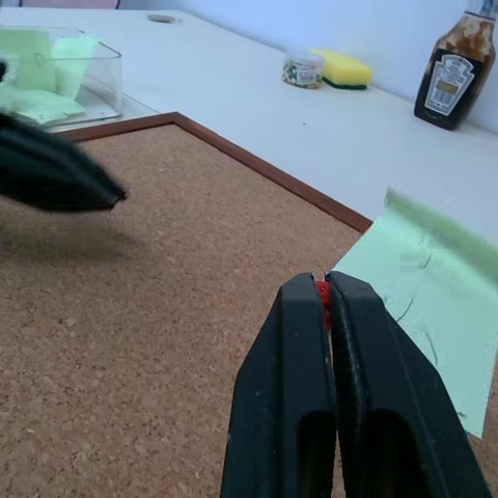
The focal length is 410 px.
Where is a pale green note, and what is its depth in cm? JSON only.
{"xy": [444, 282], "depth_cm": 13.1}
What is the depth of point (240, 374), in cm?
6.6
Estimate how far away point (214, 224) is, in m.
0.259
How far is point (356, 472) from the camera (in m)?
0.063
